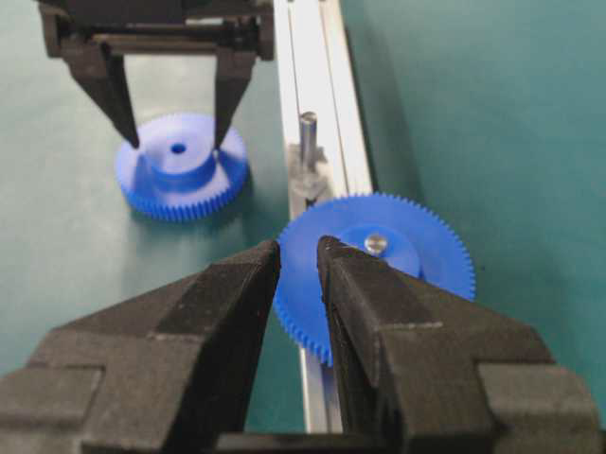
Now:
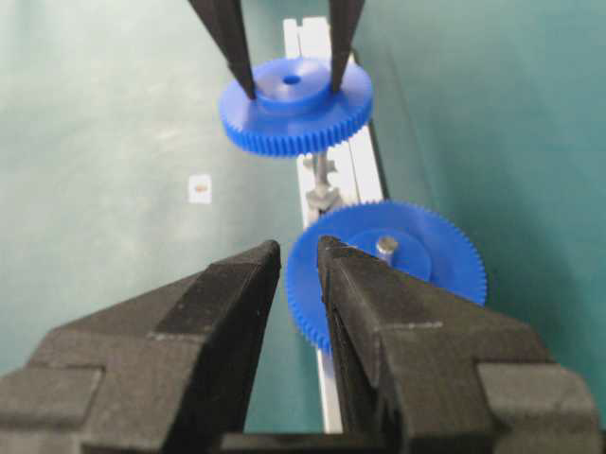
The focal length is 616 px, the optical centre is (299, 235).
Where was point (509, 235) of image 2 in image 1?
[497, 232]
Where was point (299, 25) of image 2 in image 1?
[290, 1]
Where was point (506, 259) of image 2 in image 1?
[492, 256]
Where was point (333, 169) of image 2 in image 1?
[322, 157]
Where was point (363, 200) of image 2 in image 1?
[351, 193]
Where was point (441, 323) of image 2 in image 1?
on the gripper
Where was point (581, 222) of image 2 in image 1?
[569, 221]
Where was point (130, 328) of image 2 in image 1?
on the gripper
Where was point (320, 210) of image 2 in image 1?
[307, 201]
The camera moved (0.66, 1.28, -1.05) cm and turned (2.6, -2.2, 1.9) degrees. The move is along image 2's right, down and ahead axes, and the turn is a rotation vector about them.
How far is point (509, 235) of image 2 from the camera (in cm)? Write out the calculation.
Same point in image 1: (497, 232)
Lens distortion: small
Corrected for the turn = (497, 232) rotated by (-2.6, 2.2, -1.9) degrees = (524, 253)
Parallax in y = 253 − 235 = 18 px
Pixels from centre = 253 − 235 = 18 px
Depth = (focal length × move down − pixels from centre × move ahead) / parallax = (616 × 1.28 − 18 × (-1.05)) / 18 = (788.48 − (-18.9)) / 18 = 807.38 / 18 = 44.9 cm
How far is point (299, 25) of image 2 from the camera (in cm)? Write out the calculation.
Same point in image 1: (290, 1)
Lens distortion: small
Corrected for the turn = (290, 1) rotated by (-2.6, 2.2, -1.9) degrees = (306, 33)
Parallax in y = 33 − 25 = 8 px, too small to triangulate
Estimated depth ≈ 64.1 cm
